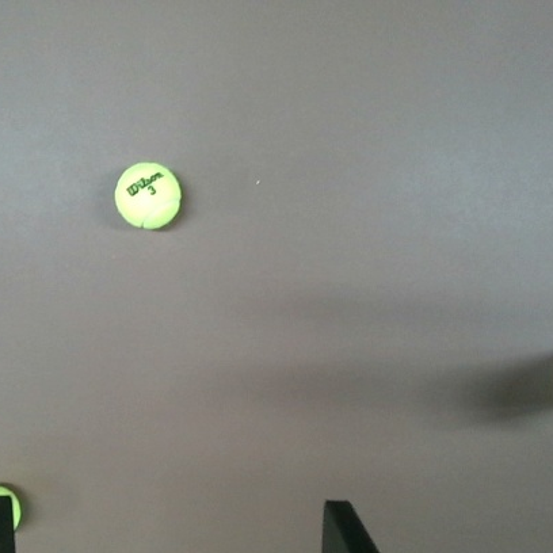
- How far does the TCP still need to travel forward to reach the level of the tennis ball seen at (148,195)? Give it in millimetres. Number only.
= 383
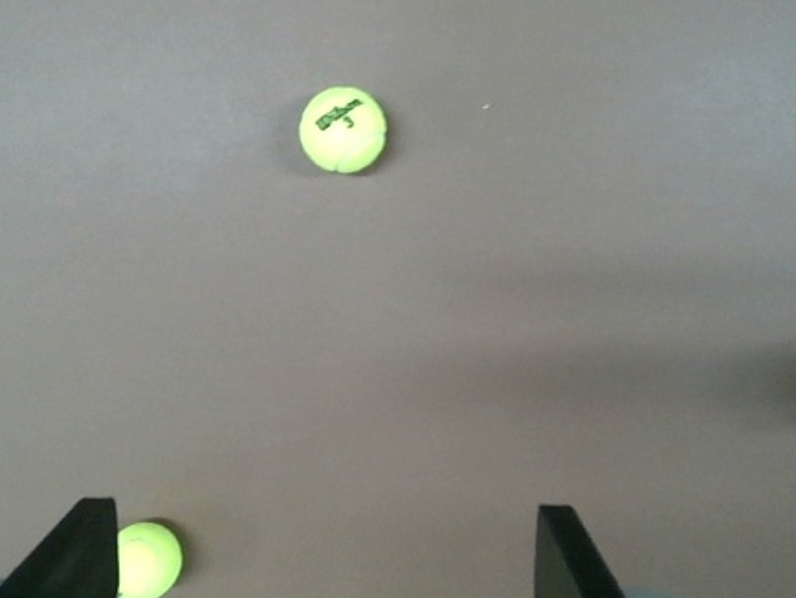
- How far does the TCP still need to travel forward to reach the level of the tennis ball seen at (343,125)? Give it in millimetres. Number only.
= 399
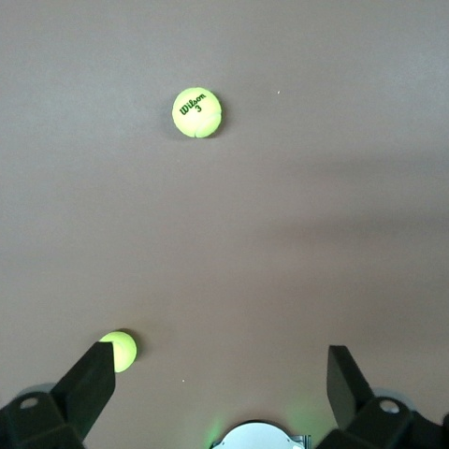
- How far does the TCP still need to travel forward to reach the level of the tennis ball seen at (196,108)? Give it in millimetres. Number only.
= 341
